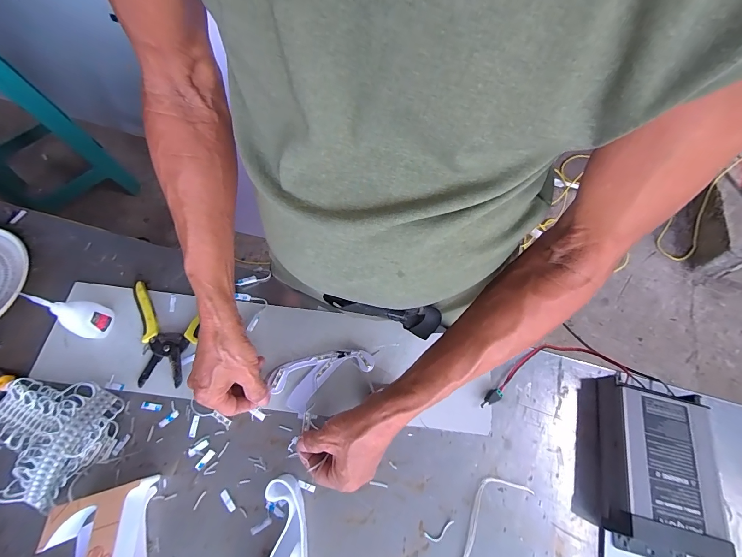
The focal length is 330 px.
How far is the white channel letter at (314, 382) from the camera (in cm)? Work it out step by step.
Edge pixels: (286, 410), (371, 353)
True span ≈ 13.7 cm
Span in pixels = √((371 − 286)² + (410 − 353)²) = 102 px
Depth = focal length × true span ÷ span in pixels = 330 × 13.7 ÷ 102 = 44.3 cm
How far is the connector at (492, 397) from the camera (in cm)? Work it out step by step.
Edge pixels: (480, 405), (503, 394)
True span ≈ 3.4 cm
Span in pixels = √((503 − 480)² + (405 − 394)²) = 25 px
Depth = focal length × true span ÷ span in pixels = 330 × 3.4 ÷ 25 = 44.9 cm
